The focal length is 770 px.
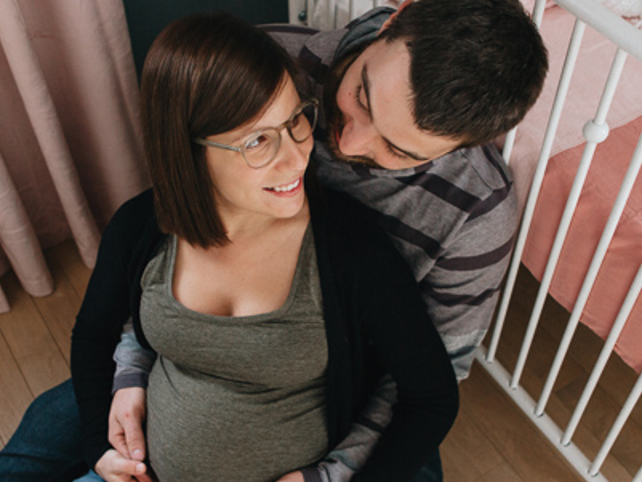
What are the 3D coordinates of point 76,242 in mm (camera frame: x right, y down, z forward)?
(-625, 5, 1952)

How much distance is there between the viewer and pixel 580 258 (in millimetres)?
1221

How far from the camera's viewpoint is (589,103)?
1.29 meters

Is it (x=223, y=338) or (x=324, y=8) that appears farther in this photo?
(x=324, y=8)

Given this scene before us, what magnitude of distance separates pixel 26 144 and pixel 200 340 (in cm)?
91

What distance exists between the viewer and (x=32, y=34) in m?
1.63

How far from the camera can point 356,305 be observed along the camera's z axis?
1067 mm

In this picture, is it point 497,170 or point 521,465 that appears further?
point 521,465

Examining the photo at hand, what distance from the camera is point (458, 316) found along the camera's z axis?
1153 millimetres

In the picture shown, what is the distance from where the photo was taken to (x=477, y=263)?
1090mm

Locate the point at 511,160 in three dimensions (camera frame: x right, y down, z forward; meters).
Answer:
(0.30, -0.13, 1.24)

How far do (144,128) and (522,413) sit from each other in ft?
3.38

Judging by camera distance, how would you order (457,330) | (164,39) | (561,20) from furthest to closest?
(561,20) → (457,330) → (164,39)

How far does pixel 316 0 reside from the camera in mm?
1626

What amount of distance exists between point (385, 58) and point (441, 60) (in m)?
0.09

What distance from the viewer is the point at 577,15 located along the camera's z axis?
0.97m

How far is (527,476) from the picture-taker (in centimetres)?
152

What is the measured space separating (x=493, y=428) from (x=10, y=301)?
1.17 meters

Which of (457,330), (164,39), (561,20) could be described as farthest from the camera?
(561,20)

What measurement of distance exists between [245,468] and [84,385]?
0.34m

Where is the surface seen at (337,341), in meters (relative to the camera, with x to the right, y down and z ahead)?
(0.02, 0.14, 1.06)

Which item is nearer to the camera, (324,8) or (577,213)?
(577,213)

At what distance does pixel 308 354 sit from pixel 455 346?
0.84 feet
